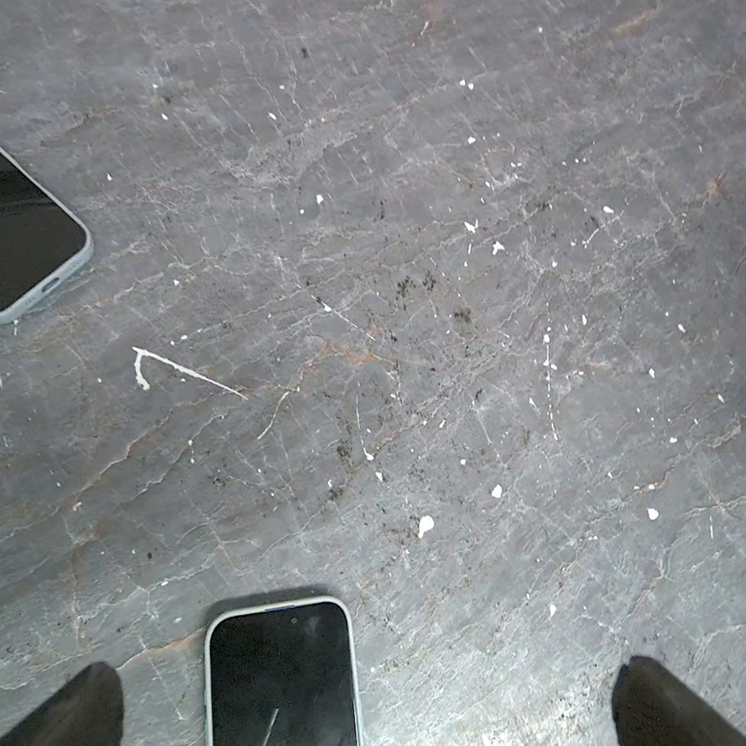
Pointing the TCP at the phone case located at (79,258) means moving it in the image up.
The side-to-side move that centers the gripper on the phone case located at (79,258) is 16.5 cm left.
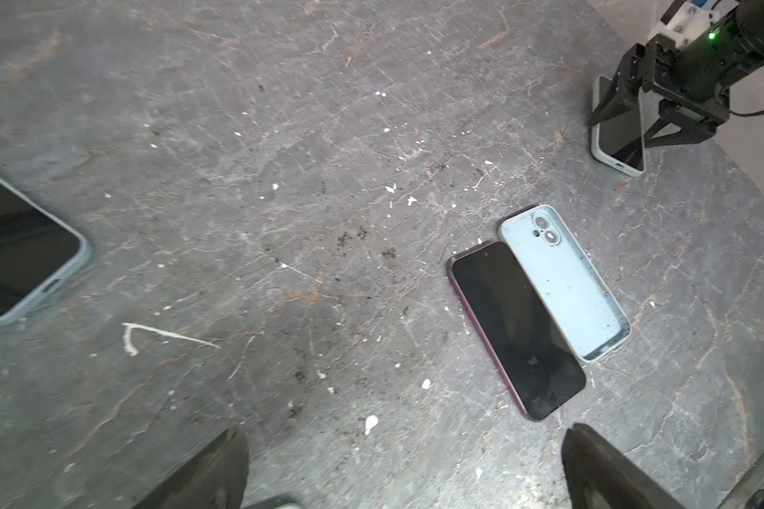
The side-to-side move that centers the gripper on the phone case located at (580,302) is 17.8 cm right.
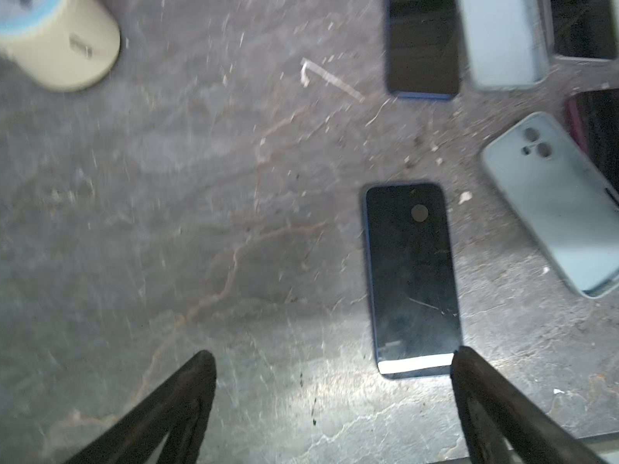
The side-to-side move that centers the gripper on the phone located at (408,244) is 6.5 cm right.
